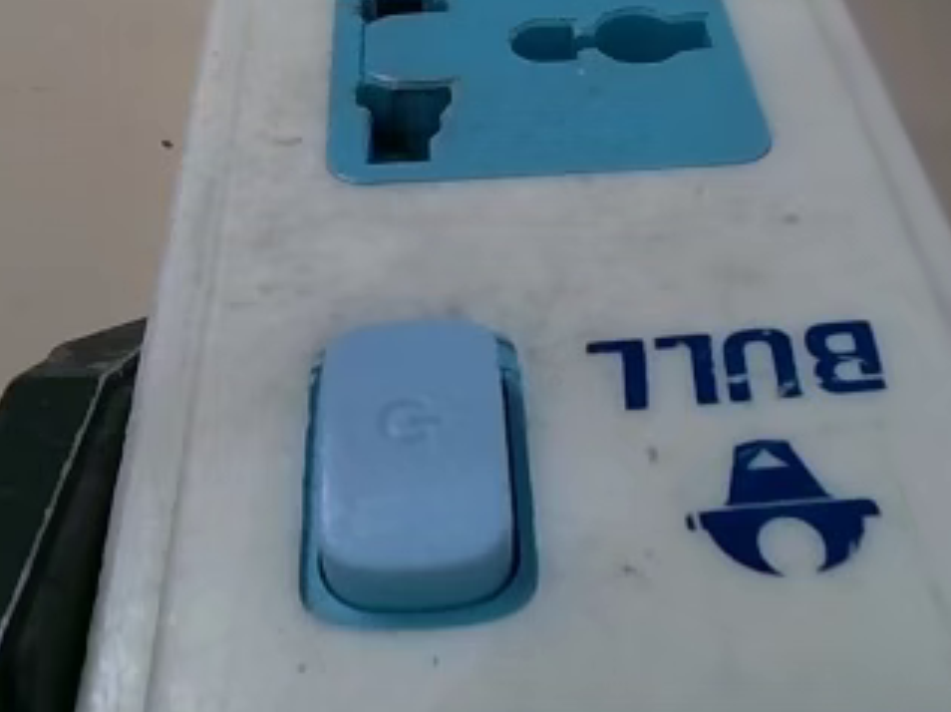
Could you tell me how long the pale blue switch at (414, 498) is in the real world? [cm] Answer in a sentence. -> Lengthwise, the pale blue switch at (414, 498) comes in at around 1.6 cm.
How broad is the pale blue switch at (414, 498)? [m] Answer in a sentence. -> The physical width of the pale blue switch at (414, 498) comes out to 0.010 m.
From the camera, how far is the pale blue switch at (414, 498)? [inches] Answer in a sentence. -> The pale blue switch at (414, 498) has a depth from the camera of 2.5 in.
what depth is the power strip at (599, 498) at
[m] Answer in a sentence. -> From the viewpoint of this photo, the power strip at (599, 498) is 0.065 m away.
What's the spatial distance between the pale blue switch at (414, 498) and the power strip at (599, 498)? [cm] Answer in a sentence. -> The distance of the pale blue switch at (414, 498) from the power strip at (599, 498) is about 1.1 cm.
